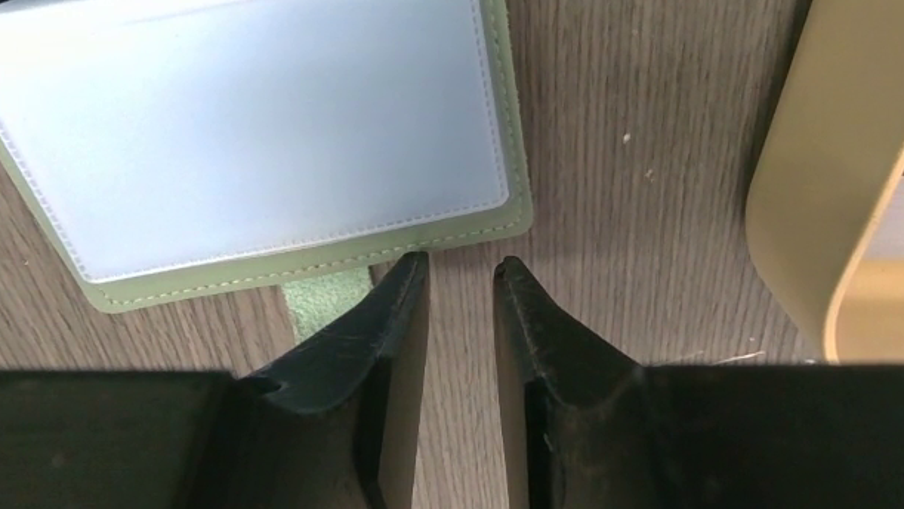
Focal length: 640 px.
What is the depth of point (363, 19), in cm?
11.8
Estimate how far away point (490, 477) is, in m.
0.203
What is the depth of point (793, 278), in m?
0.131
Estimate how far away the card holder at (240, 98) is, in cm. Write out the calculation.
Actual size ~ 10.5 cm
Edges: (19, 189), (506, 20)
Apparent size = sqrt((506 - 19)**2 + (189 - 20)**2) = 515 px
Depth = focal length * actual size / apparent size = 640 * 10.5 / 515 = 13.0 cm
